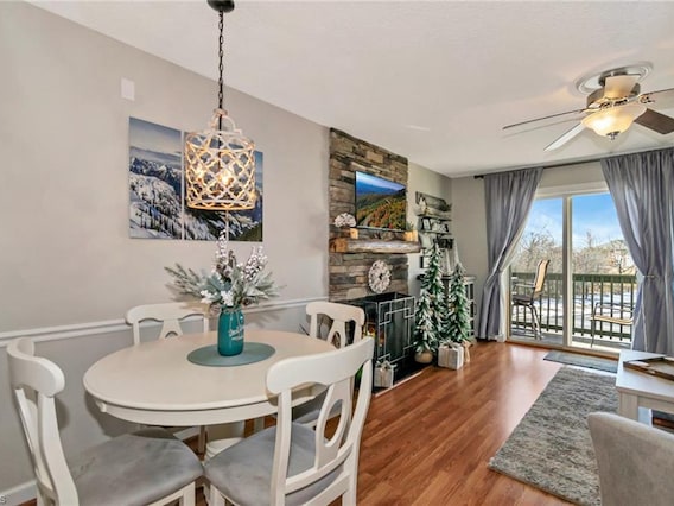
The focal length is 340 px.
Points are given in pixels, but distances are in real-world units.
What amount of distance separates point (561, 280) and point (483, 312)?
3.77 feet

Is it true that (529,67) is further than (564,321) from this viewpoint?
No

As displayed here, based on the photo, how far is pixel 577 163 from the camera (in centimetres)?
457

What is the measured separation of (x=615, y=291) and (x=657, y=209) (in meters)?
1.24

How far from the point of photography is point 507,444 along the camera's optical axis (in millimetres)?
2350

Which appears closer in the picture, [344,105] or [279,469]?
[279,469]

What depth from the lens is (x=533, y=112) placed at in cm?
293

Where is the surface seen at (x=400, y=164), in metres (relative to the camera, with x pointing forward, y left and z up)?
(4.37, -0.82, 1.15)

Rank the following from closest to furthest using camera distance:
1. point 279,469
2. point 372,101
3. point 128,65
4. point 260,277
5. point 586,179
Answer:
point 279,469 < point 260,277 < point 128,65 < point 372,101 < point 586,179

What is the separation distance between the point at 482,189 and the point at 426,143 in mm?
2030

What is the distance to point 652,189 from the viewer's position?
3.92 meters

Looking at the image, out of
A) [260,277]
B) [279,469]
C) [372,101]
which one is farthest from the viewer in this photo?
[372,101]

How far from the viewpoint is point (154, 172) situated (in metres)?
2.15

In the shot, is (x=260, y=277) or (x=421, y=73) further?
(x=421, y=73)

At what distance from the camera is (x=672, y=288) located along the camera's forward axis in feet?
12.4

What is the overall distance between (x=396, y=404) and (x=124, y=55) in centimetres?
327

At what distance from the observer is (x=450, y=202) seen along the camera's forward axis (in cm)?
571

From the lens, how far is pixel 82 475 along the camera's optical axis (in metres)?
1.21

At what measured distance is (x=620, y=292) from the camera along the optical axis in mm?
4551

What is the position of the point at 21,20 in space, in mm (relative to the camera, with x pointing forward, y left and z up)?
(1690, 1591, 1171)

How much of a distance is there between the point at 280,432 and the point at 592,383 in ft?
12.4

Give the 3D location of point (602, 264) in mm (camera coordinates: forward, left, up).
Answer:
(4616, -3612, -154)

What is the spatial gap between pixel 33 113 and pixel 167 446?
1781mm
